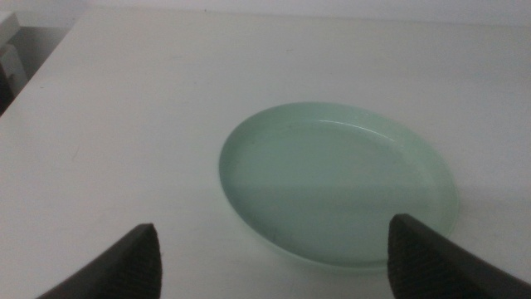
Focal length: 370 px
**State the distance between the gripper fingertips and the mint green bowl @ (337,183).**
191 millimetres away.

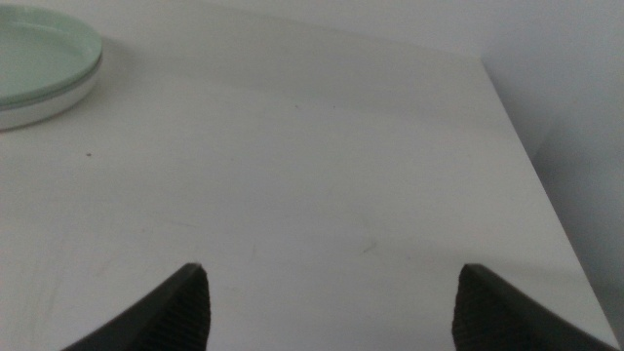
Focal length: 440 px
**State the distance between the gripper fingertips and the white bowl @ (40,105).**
324 millimetres away.

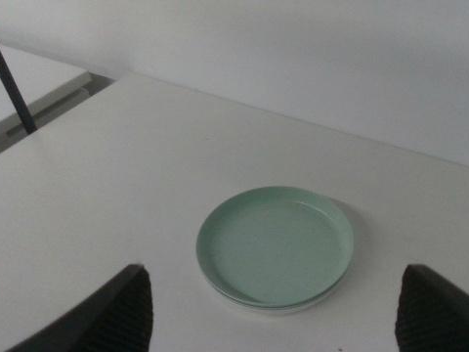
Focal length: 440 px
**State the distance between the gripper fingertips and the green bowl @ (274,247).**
426 millimetres away.

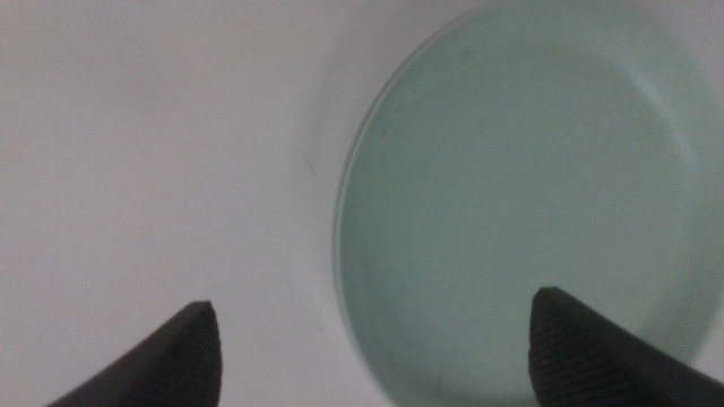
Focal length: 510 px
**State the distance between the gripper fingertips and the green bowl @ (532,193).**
134 millimetres away.

